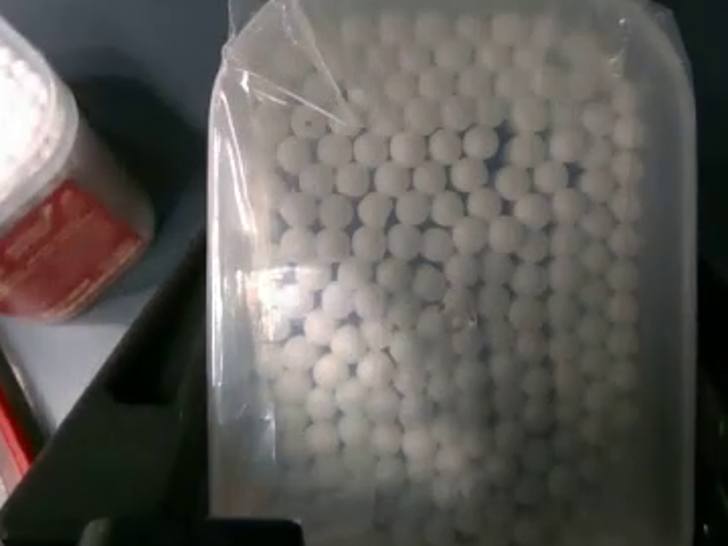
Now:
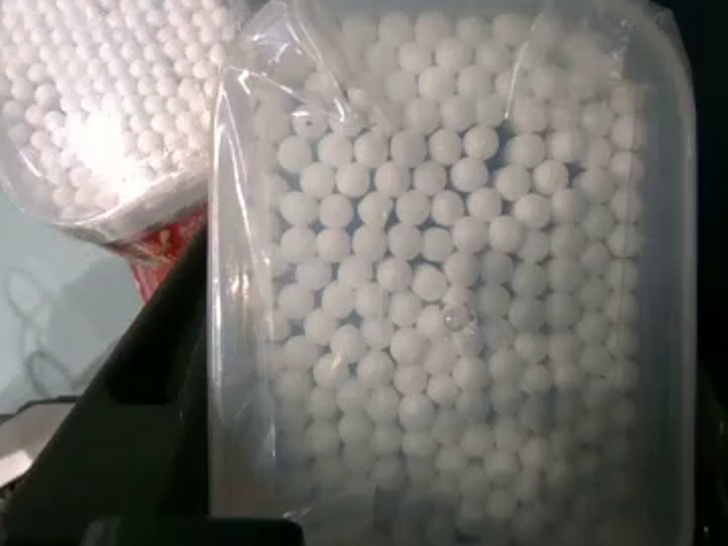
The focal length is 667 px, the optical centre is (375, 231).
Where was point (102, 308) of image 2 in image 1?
out of view
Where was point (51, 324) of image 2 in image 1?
out of view
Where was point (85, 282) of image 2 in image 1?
out of view
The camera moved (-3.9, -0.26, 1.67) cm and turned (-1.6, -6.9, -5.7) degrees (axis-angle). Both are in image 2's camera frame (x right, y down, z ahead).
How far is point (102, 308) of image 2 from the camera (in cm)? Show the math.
Match in image 1: out of view, so can't triangulate
Depth ~ 103.5 cm
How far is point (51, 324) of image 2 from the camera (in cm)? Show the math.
Match in image 1: out of view, so can't triangulate
Depth ~ 104.6 cm
